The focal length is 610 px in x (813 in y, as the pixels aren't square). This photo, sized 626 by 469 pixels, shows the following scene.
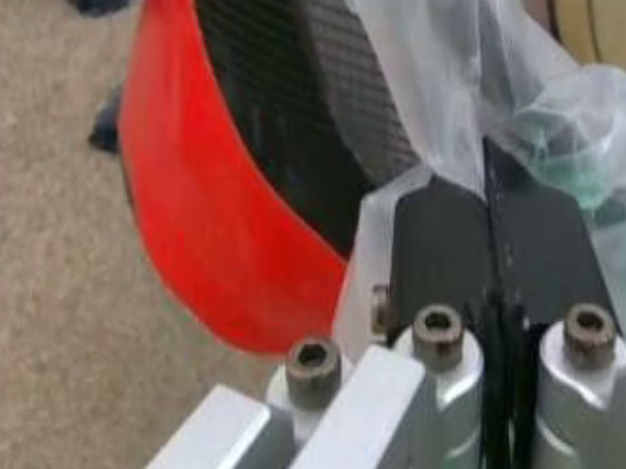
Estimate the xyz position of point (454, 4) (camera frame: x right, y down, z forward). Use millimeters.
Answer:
(28, -34, 117)

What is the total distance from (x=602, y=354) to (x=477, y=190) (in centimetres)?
4.3

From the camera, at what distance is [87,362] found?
431 millimetres

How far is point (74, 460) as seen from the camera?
408 millimetres

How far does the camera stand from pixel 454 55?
119 millimetres

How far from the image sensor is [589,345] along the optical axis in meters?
0.083

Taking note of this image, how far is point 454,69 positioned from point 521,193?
0.023 meters

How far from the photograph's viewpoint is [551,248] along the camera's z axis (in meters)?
0.102

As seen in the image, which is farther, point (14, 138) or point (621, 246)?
point (14, 138)

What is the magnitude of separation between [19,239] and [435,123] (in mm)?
394

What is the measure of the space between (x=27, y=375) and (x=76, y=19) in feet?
0.715

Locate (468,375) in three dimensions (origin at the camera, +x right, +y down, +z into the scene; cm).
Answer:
(2.3, 1.5, 8.7)

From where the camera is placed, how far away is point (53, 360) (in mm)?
428

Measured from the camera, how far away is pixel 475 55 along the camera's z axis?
0.390ft

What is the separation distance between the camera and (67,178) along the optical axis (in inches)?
18.64

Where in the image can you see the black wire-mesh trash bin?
(267, 74)
